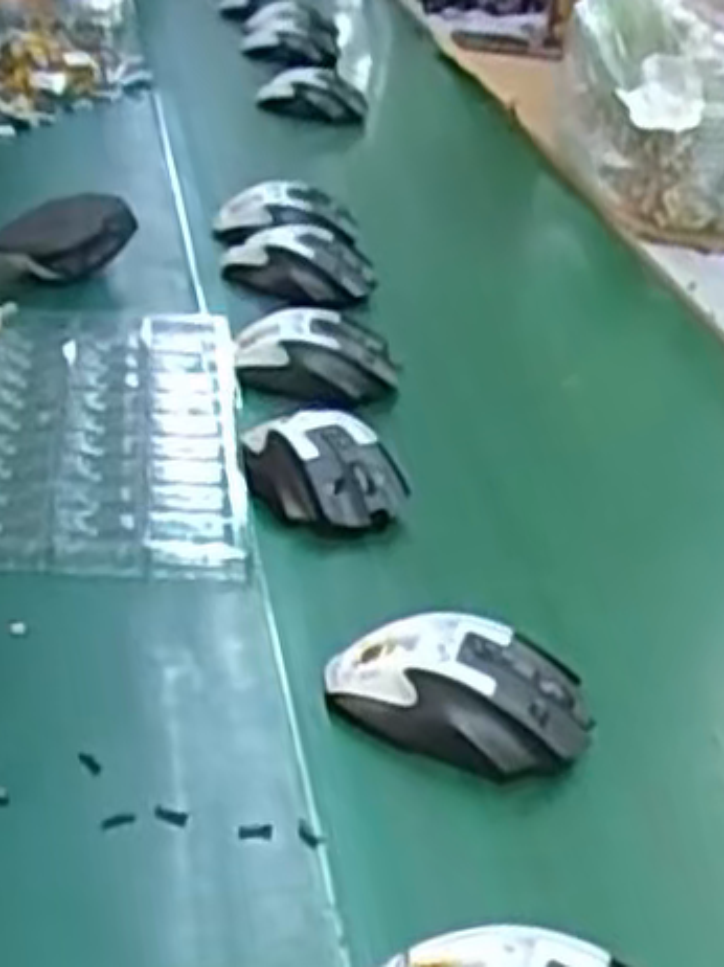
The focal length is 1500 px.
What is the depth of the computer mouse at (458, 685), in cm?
67.8
